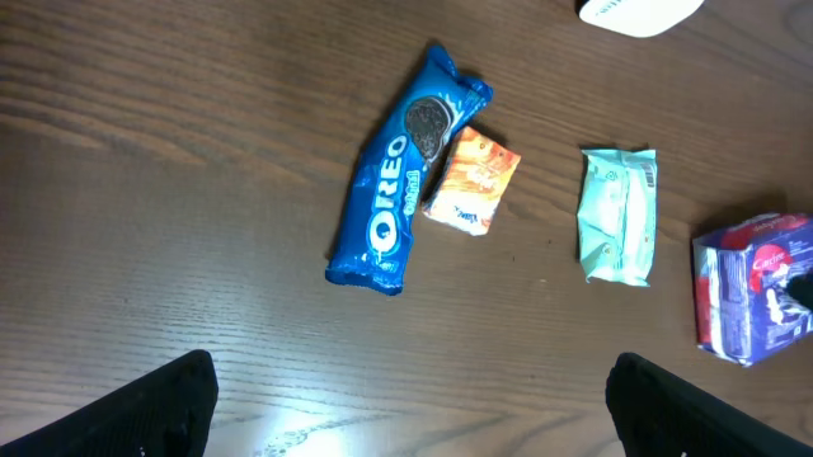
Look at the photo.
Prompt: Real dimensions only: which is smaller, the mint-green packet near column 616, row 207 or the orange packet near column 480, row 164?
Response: the orange packet

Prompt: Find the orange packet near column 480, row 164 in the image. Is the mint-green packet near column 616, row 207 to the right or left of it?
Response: right

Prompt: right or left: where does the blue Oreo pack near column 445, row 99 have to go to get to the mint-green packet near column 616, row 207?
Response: right

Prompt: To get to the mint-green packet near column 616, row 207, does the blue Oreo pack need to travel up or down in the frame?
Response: down

